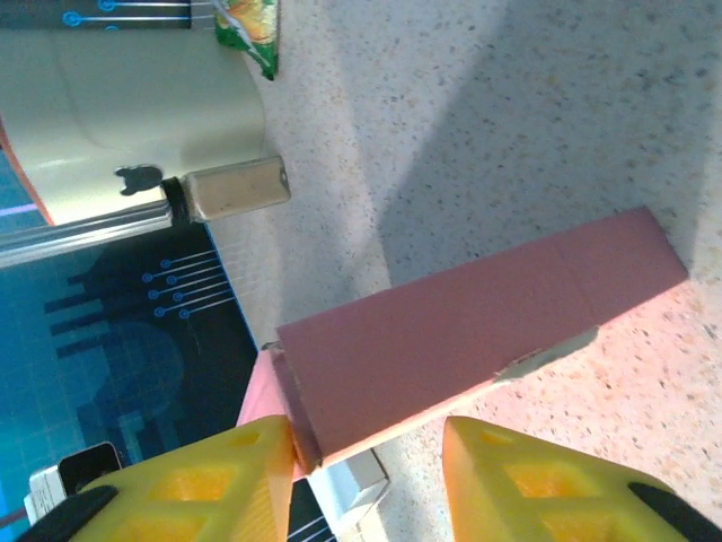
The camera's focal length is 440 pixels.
**Question:** Looking at this photo, what's the depth of the spot at pixel [245, 290]? Use cm. Number only.
**Answer:** 71.5

**Question:** Of the two, the spot at pixel [309, 281] and the spot at pixel [112, 81], which one is farther back?
**Answer:** spot at pixel [309, 281]

**Question:** Determine whether the spot at pixel [701, 276] is positioned at a distance of less than 7 centimeters from the camera.
**Answer:** No

**Question:** Check the photo: how much farther is the spot at pixel [314, 270] than the spot at pixel [334, 101]? Use cm. Number only.
**Answer:** 12.5

**Question:** So how far away from us is the spot at pixel [113, 299] in this picture? Use cm. Number only.
**Answer:** 79.6

**Question:** I'd like to know the distance between the spot at pixel [245, 290] and the spot at pixel [334, 101]. Use cm. Number only.
**Answer:** 47.6

